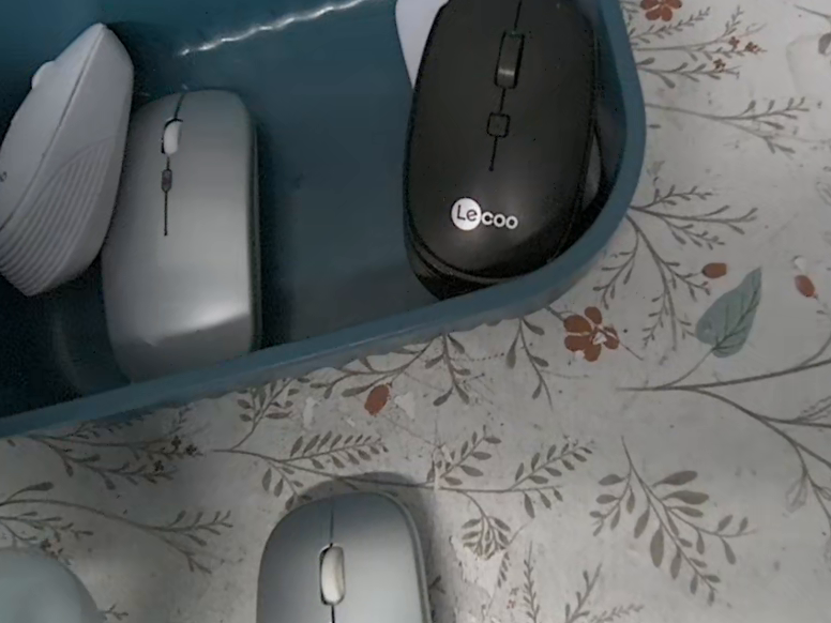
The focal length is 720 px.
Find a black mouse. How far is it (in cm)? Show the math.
Position in the image: (502, 87)
Edges: (408, 137), (592, 142)
Size in pixels = √((592 - 408)² + (142 - 137)²) = 184 px
Physical size ≈ 5.7 cm
Depth = focal length × physical size / size in pixels = 720 × 5.7 / 184 = 22.3 cm
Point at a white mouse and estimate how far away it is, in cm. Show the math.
Position in the image: (66, 135)
Edges: (30, 295), (86, 30)
Size in pixels = √((86 - 30)² + (295 - 30)²) = 271 px
Physical size ≈ 9.3 cm
Depth = focal length × physical size / size in pixels = 720 × 9.3 / 271 = 24.7 cm
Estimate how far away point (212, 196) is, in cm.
25.6
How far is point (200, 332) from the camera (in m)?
0.252
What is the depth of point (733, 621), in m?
0.232
